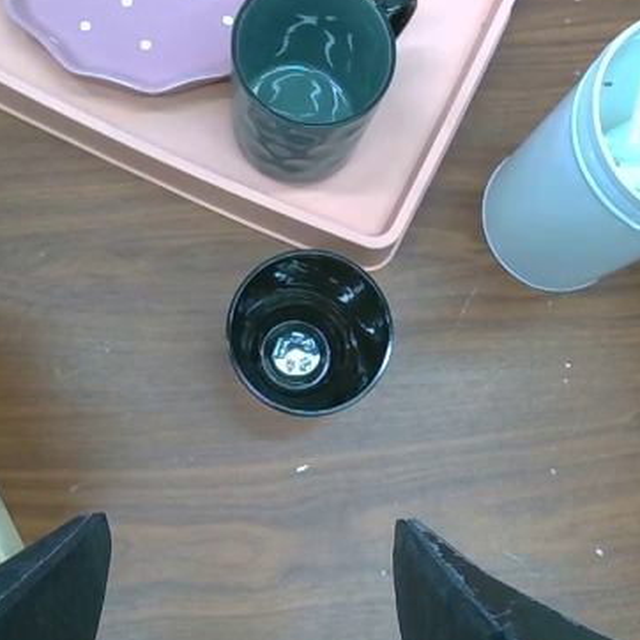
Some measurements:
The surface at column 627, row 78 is 0.13 m above the tabletop.
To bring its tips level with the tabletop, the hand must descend 0.31 m.
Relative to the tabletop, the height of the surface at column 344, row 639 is 0.00 m.
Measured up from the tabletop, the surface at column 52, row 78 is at 0.02 m.
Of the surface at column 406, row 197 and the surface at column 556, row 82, the surface at column 406, row 197 is higher.
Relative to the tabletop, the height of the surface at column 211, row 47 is 0.03 m.
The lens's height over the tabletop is 0.46 m.
